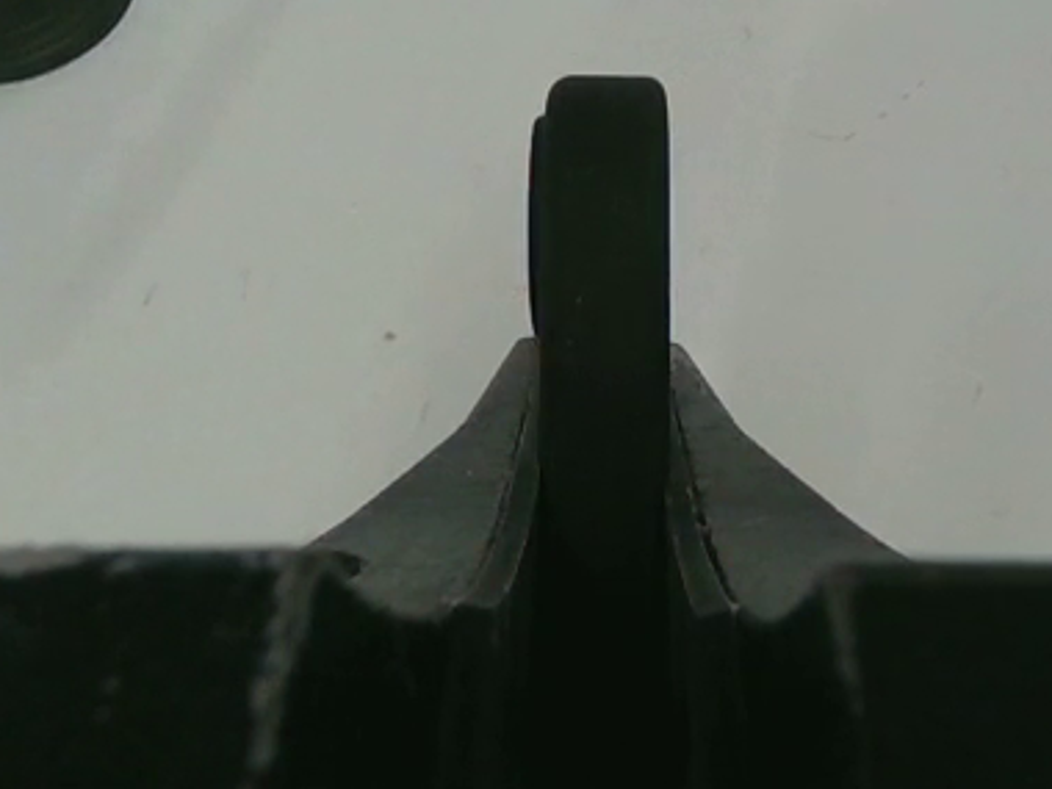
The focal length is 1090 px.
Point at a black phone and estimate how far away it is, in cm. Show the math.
Pixel: (602, 209)
Edge pixels: (538, 459), (668, 459)
Span in pixels = 668 - 538 = 130 px
Actual span ≈ 1.2 cm
Depth = focal length * actual span / span in pixels = 1090 * 1.2 / 130 = 10.1 cm
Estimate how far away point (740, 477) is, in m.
0.095
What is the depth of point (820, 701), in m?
0.041
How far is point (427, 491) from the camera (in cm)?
9.3
